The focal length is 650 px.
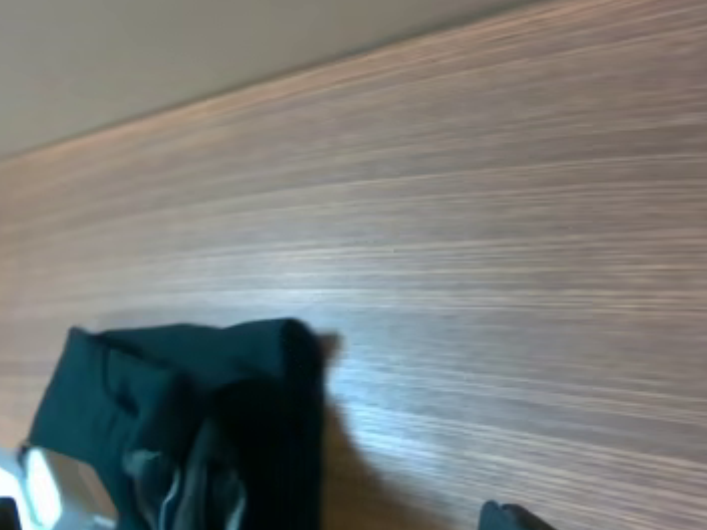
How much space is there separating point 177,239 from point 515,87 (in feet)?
0.835

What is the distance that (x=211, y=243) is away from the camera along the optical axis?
1.486 ft

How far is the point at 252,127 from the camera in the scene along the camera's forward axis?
0.476 m

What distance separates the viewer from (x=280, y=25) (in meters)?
0.422

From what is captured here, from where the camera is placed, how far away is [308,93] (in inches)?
17.93

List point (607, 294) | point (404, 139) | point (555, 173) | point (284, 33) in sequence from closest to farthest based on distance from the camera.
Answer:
point (607, 294), point (555, 173), point (404, 139), point (284, 33)

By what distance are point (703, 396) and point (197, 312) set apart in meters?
0.294

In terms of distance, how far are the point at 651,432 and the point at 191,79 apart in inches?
15.58

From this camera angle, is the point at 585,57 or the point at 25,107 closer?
the point at 585,57

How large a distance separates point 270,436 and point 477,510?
11.1cm

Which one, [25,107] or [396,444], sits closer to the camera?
[396,444]

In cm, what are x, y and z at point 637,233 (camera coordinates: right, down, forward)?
(12.2, -1.3, 30.2)

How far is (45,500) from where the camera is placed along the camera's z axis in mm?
191

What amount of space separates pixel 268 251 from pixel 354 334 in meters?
0.094

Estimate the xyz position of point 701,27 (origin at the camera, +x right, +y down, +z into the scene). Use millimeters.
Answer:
(156, -108, 323)

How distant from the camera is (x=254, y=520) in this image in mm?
319

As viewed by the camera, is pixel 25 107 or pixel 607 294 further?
pixel 25 107

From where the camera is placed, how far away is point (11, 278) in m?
0.602

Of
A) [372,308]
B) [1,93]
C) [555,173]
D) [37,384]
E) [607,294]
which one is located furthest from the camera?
[1,93]

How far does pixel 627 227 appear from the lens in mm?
305

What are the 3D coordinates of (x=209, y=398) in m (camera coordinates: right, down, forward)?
(-0.081, 0.075, 0.356)

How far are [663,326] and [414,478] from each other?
0.414ft

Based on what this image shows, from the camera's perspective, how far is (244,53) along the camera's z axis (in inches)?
18.09
